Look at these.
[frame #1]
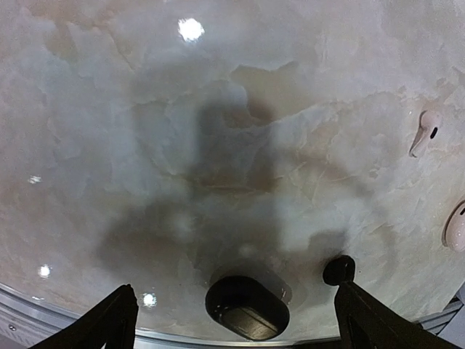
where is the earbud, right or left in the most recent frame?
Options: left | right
right
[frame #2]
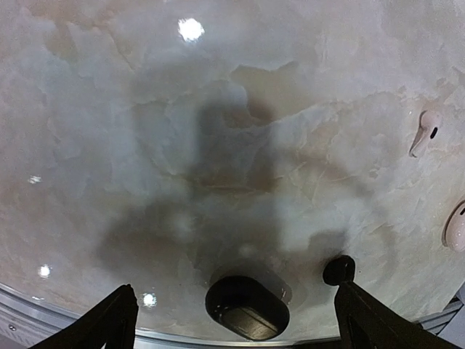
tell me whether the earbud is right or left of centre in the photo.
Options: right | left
right
